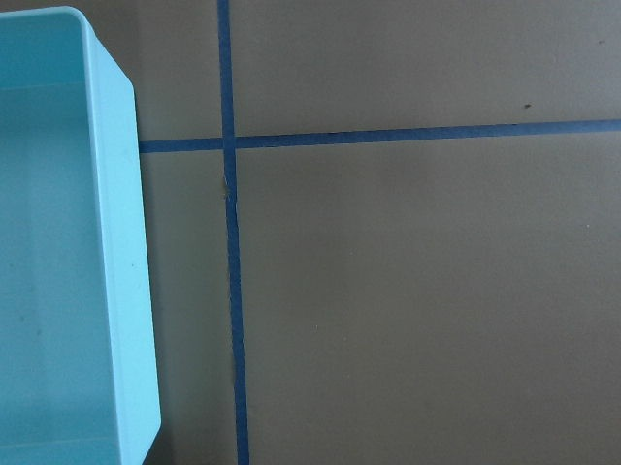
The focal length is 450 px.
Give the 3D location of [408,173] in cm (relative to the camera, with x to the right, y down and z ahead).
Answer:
(8.4, -5.0, 39.1)

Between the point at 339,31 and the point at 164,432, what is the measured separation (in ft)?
1.241

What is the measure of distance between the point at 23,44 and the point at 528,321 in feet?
1.504

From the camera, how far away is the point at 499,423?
391 mm

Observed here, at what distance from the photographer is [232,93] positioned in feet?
1.272

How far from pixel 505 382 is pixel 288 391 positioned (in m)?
0.189

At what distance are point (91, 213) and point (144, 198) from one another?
0.149ft

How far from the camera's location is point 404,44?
0.391 meters

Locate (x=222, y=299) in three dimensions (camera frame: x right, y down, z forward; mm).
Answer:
(-77, 59, 387)

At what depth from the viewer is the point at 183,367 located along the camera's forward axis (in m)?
0.386

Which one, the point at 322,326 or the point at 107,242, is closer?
the point at 107,242

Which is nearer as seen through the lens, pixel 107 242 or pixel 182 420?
pixel 107 242

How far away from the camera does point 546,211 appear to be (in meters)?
0.393

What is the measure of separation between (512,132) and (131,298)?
34.3cm

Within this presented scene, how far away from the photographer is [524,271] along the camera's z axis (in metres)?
0.393

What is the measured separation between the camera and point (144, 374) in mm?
344

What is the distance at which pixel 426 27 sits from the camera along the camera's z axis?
39.1 cm

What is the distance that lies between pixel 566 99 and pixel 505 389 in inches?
10.28

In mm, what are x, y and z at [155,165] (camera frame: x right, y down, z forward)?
(-134, -57, 386)

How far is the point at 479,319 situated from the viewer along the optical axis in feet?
1.285

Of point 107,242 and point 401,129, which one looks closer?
point 107,242
